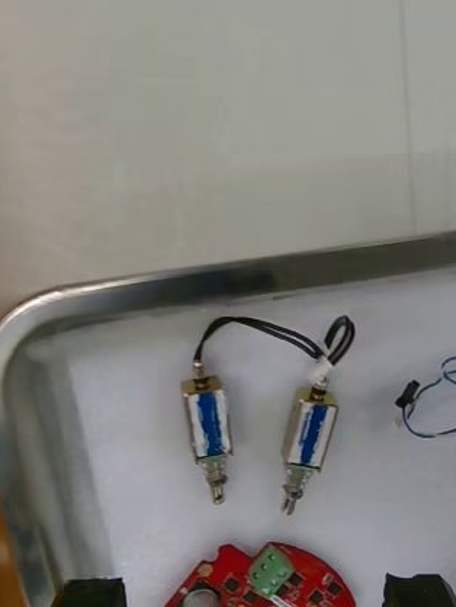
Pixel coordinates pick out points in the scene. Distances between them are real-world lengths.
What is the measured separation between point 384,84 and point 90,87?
11.0 centimetres

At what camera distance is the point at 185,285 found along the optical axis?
7.72 inches

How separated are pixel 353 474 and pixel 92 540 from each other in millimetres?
113

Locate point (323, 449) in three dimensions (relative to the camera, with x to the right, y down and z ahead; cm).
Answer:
(3.9, 5.9, 22.8)

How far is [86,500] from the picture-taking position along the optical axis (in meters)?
0.23

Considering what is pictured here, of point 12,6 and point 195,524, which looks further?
point 195,524

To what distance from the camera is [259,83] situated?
8.46 inches

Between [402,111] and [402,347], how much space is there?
3.71 inches

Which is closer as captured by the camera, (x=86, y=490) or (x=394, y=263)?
(x=394, y=263)

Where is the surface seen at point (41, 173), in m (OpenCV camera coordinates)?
(-0.068, -0.047, 0.214)

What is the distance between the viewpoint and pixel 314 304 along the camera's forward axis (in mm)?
227

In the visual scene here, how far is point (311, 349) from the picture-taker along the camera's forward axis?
23.0cm

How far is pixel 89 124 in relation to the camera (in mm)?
213

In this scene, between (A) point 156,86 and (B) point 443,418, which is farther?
(B) point 443,418

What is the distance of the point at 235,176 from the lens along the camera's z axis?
0.22 metres

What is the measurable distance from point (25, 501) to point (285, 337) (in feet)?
0.38

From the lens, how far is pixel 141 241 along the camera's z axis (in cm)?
22.1

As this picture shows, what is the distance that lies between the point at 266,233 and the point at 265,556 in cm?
13.6

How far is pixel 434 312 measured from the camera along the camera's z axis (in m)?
0.23

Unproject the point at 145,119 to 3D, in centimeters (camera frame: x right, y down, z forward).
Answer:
(-3.0, -6.7, 21.4)

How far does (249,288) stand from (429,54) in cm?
11.6
